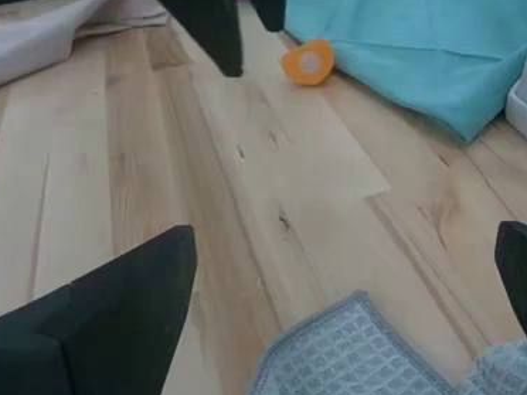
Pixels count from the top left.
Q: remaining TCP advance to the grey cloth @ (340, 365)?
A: about 59 mm
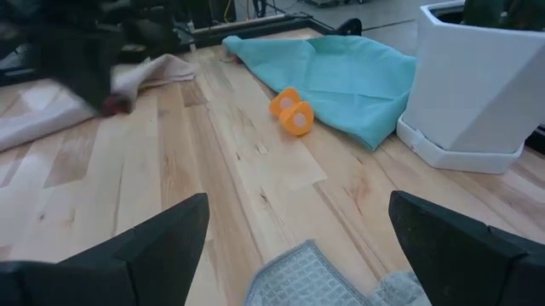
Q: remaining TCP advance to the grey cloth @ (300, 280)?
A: about 60 mm
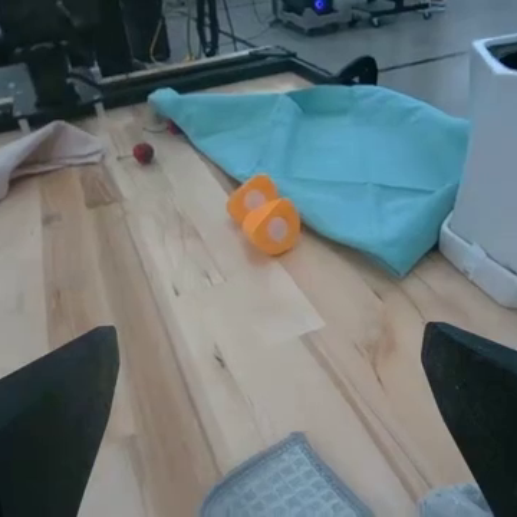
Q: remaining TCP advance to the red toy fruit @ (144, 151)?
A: about 430 mm
